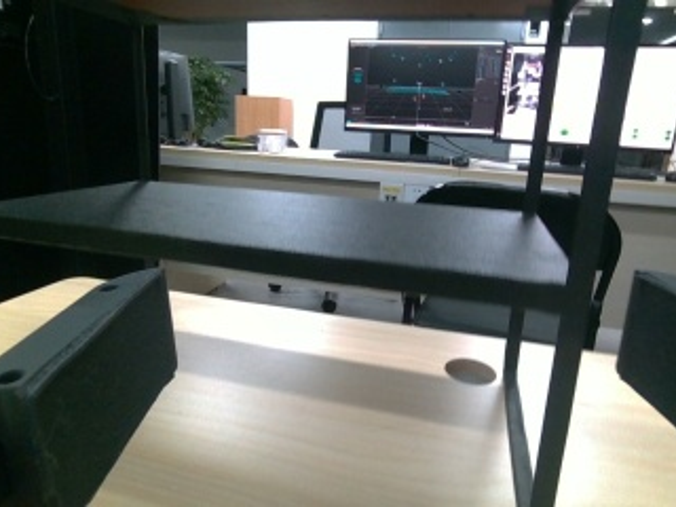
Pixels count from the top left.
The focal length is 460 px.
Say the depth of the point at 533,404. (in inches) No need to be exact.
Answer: Roughly 16 inches.
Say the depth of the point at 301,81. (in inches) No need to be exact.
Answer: Roughly 146 inches.
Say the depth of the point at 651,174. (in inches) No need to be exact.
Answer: Roughly 56 inches.
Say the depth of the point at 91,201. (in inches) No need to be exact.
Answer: Roughly 14 inches.
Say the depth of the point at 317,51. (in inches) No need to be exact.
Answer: Roughly 140 inches.
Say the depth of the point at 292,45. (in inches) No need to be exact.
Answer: Roughly 145 inches.
